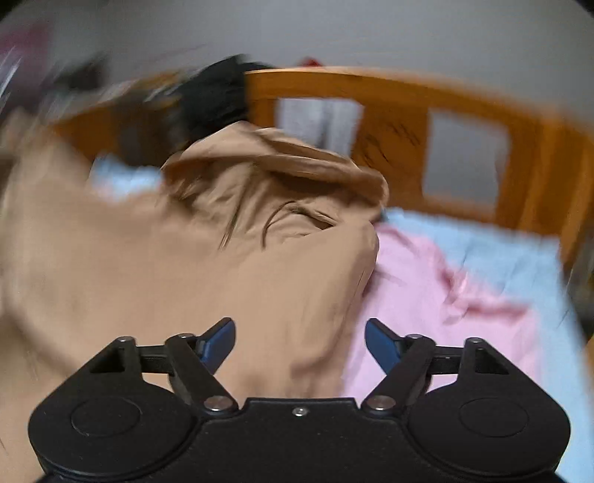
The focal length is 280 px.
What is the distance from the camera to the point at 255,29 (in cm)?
157.8

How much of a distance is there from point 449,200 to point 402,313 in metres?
0.260

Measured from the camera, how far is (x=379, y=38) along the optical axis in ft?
4.511

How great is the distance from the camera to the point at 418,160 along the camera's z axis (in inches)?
15.66

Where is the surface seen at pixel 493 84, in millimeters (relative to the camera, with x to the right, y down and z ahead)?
(1262, -1122, 1241)

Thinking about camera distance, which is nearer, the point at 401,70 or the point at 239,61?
the point at 239,61

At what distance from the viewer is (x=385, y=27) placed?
131.7 centimetres

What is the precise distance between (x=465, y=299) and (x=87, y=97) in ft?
2.999

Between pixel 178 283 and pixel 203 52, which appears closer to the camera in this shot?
pixel 178 283

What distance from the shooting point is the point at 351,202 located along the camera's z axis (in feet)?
1.237

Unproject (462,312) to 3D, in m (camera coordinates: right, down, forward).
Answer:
(0.167, 0.059, 0.250)

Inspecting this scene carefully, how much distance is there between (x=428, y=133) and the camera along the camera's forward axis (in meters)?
0.369

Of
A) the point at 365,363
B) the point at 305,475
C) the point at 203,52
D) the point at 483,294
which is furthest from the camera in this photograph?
the point at 203,52

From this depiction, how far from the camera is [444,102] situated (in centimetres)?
33.2

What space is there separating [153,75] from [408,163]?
2.763 meters

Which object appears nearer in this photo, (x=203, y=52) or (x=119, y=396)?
(x=119, y=396)

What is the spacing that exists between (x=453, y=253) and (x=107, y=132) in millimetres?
845

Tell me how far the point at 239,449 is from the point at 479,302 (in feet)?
0.968

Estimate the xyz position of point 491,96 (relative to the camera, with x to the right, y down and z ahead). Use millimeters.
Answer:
(287, -241, 295)

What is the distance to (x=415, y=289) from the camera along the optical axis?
0.911 ft

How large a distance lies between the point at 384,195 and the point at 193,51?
7.957ft

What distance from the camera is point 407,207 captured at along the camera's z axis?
433 millimetres

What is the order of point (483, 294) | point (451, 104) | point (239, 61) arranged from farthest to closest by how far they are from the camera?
point (239, 61) > point (451, 104) > point (483, 294)
